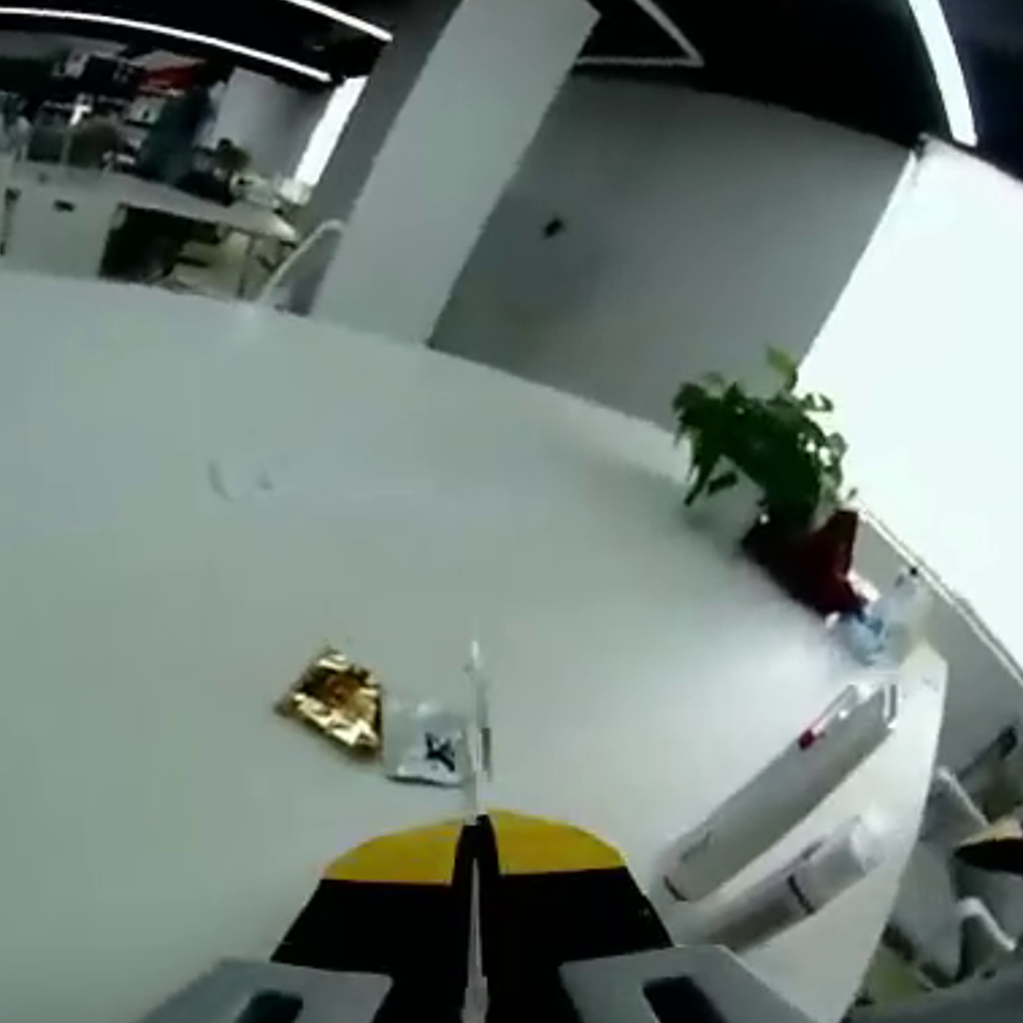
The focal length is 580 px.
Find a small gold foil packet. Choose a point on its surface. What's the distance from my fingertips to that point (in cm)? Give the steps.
Where the fingertips would meet: at (433, 777), depth ≈ 12.4 cm
Small gold foil packet: at (334, 696), depth ≈ 32.1 cm
Forward = object depth - fingertip depth = 32.1 - 12.4 = 19.7 cm
Right of the fingertips ≈ -6.2 cm
Down from the fingertips ≈ 3.1 cm
Distance = √(forward² + right² + down²) = √(19.7² + (-6.2)² + 3.1²) = 20.9 cm
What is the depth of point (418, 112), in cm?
207.7
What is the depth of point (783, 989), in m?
0.244
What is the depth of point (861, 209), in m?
1.700
